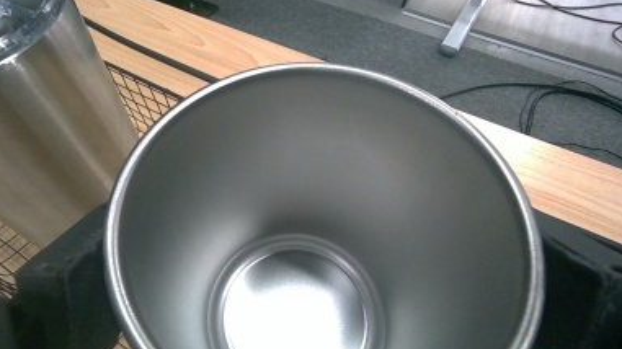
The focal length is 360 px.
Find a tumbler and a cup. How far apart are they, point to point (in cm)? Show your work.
Tumbler: at (5, 116), depth ≈ 12.8 cm
Cup: at (315, 238), depth ≈ 12.0 cm
Gap in the image plane ≈ 11.9 cm
Depth gap = 12.8 − 12.0 = 0.8 cm
Straight-line distance = √(gap in the image plane² + depth gap²) = √(11.9² + 0.8²) = 11.9 cm
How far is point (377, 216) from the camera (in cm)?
9.9
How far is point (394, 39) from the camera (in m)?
1.438
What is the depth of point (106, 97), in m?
0.168
